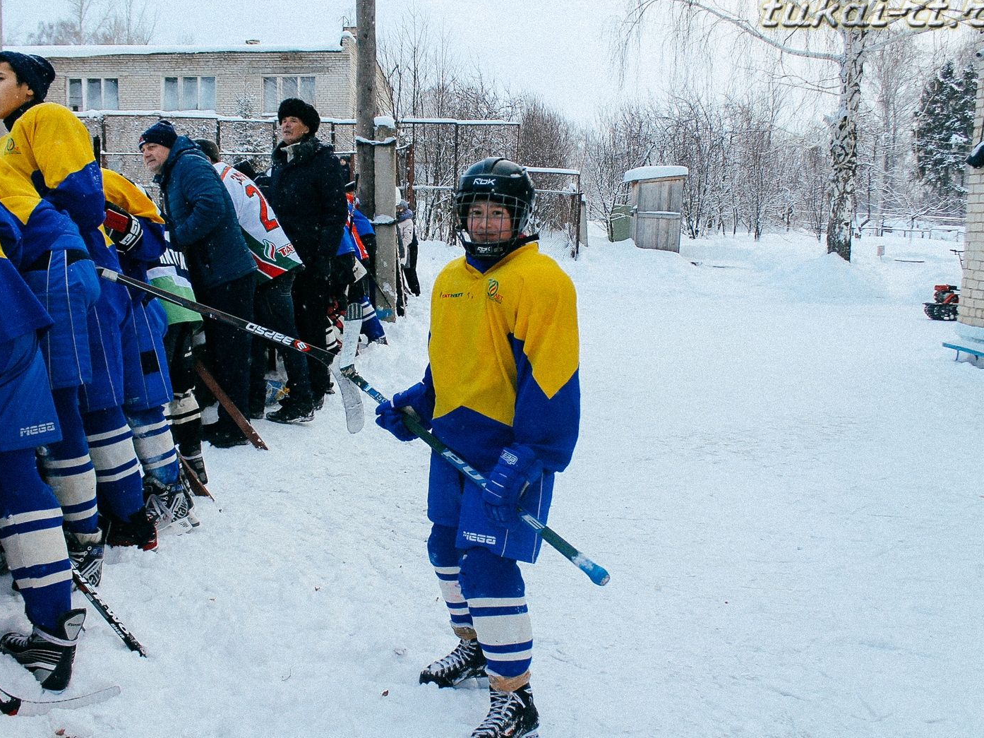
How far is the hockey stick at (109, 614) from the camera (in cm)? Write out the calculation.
Edge pixels: (71, 569), (142, 656)
Actual size ~ 39.5 cm
Size in pixels = sqrt((142 - 71)**2 + (656 - 569)**2) = 112 px
Focal length ~ 770 px
Distance = focal length * actual size / size in pixels = 770 * 39.5 / 112 = 271.6 cm
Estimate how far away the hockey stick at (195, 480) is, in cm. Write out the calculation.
Edge pixels: (179, 453), (211, 500)
Actual size ~ 30.8 cm
Size in pixels = sqrt((211 - 179)**2 + (500 - 453)**2) = 57 px
Distance = focal length * actual size / size in pixels = 770 * 30.8 / 57 = 416.1 cm
